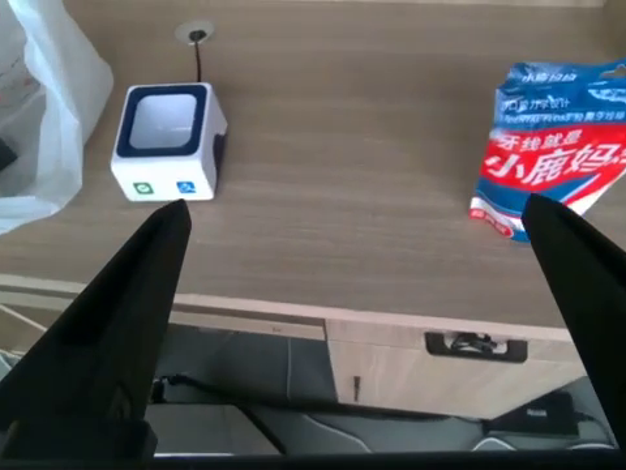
What's the z-distance of the pouch at (583, 131) from the camera? (in cm) A rough figure will do. Spell it out. thirty-one centimetres
How far does pixel (187, 362) lie from the point of view of this shot? (in cm) A rough figure will do. Spell it out. one hundred nine centimetres
what depth is the scanner at (170, 141) at
(in cm) A rough figure will do. Spell it out. forty-three centimetres
Next: depth of pixel (521, 377) minus depth of pixel (138, 342). (in cm) A rough figure will do. Spell it out. fifty centimetres
In terms of distance from the camera, by what margin does pixel (231, 400) exceed pixel (457, 94)? (in cm) A rough figure will do. Spell it out. fifty-one centimetres
